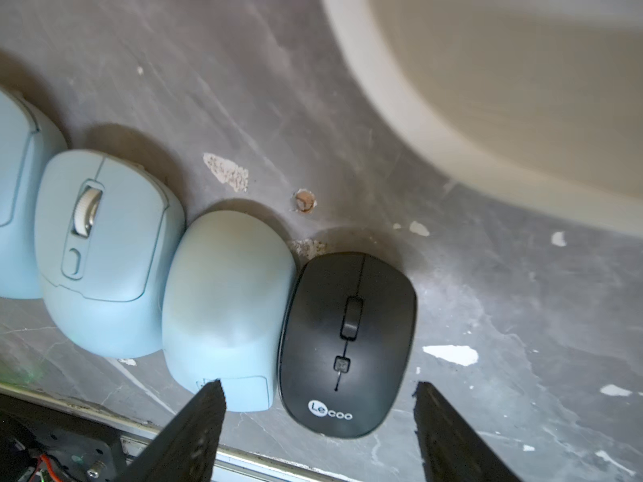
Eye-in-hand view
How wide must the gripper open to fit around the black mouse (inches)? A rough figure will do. 2 inches
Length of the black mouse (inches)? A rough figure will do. 3 inches
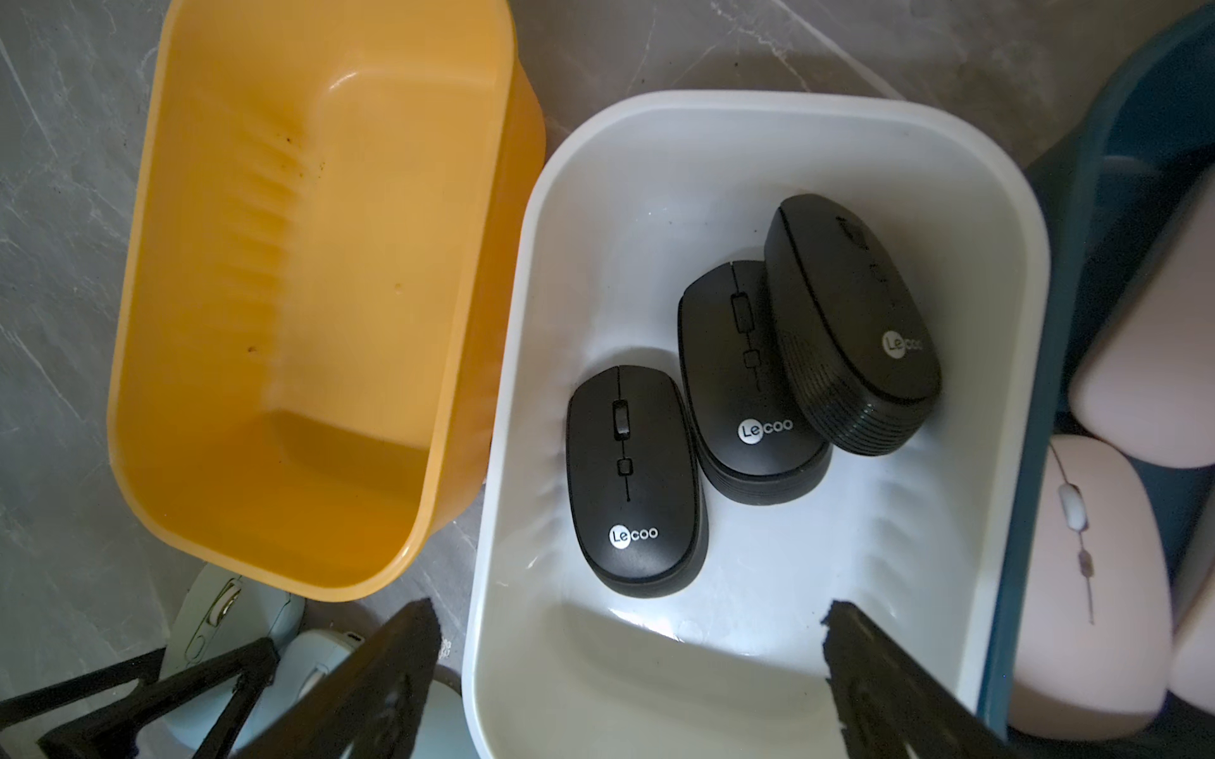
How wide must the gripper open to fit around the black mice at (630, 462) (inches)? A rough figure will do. 2 inches
